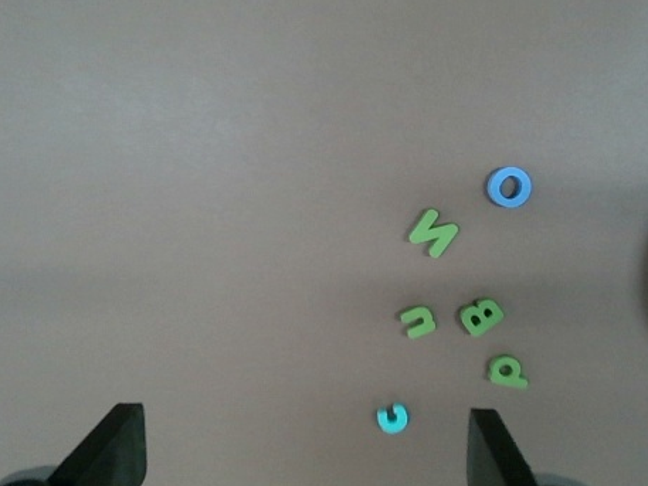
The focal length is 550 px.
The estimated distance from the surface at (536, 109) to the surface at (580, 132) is 4 cm.
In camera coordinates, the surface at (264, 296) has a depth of 46 cm.
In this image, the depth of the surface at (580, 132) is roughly 43 cm.
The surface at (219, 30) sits 43 cm from the camera.
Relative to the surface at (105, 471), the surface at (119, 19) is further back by 30 cm.
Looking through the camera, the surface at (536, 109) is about 43 cm away.
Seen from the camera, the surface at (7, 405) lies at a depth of 48 cm.
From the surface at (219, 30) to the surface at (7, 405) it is 36 cm.
